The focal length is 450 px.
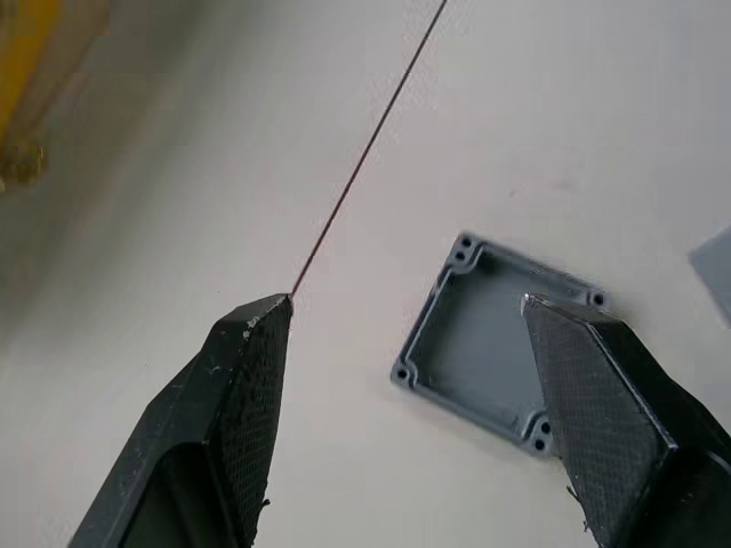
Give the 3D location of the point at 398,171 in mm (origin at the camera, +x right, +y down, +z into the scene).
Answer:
(16, -53, 234)

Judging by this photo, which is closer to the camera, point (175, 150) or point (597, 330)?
point (597, 330)

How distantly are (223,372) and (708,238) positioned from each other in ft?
0.74

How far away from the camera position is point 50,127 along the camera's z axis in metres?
0.28

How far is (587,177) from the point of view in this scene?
0.718ft

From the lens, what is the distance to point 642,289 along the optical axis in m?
0.20

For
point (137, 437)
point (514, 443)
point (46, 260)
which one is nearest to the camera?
point (137, 437)

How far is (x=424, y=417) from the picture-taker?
7.47 inches

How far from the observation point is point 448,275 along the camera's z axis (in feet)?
0.67

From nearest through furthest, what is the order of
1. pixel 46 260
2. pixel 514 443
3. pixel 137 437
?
1. pixel 137 437
2. pixel 514 443
3. pixel 46 260

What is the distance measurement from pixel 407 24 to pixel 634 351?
0.25m

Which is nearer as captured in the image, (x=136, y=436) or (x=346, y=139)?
(x=136, y=436)

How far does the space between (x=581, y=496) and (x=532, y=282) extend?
14.0 cm

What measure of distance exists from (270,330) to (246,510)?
3.0cm

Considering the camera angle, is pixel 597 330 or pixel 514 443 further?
pixel 514 443

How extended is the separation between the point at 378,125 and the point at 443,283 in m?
0.10

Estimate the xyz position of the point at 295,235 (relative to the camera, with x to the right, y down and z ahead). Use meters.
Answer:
(-0.037, -0.019, 0.231)

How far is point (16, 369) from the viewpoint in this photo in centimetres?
23.6

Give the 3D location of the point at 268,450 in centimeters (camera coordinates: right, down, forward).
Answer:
(-1.8, 3.2, 8.1)

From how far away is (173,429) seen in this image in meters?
0.06

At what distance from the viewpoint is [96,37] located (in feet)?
0.96

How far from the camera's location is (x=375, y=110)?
0.809 feet
